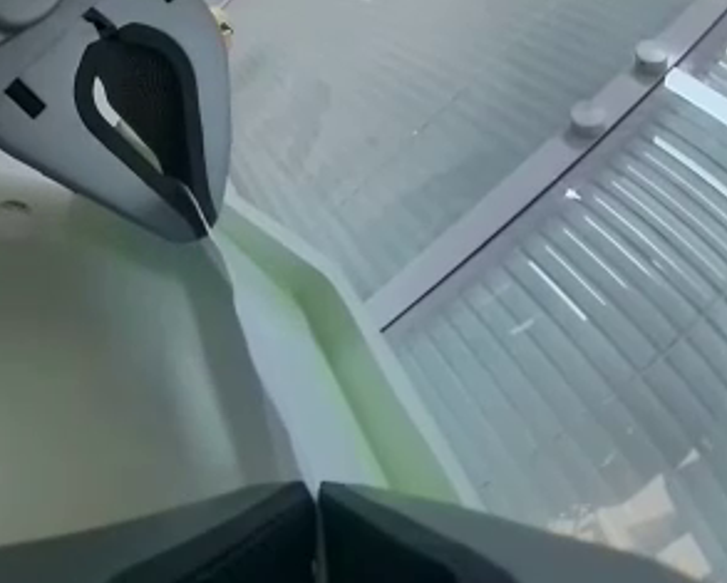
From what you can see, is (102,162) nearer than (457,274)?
Yes

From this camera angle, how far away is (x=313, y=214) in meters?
0.456

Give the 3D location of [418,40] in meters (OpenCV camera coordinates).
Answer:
(0.079, -0.332, 0.450)

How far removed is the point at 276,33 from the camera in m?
0.650

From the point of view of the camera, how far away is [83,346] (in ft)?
0.450

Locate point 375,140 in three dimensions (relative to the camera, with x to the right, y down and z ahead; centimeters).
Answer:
(1.7, -18.3, 43.9)

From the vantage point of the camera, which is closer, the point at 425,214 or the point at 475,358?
the point at 475,358

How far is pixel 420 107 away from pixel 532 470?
38.6 cm

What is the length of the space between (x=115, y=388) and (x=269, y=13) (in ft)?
2.858

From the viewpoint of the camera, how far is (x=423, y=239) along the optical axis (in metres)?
0.366

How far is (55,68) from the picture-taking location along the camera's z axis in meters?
0.082

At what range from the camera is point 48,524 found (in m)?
0.094

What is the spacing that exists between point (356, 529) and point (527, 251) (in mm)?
283

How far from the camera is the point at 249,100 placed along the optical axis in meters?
0.620

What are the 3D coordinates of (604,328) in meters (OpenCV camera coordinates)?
(0.181, 0.027, 0.261)

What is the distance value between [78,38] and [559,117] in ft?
1.229

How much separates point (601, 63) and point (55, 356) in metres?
0.485

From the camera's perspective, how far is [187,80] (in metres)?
0.125

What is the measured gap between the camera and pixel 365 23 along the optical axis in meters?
0.518

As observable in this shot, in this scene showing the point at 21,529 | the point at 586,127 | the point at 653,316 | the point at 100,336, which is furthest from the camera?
the point at 586,127

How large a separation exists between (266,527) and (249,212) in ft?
0.686

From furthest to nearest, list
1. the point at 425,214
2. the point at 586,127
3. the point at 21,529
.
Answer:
the point at 425,214
the point at 586,127
the point at 21,529

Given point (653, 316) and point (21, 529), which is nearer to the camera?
point (21, 529)
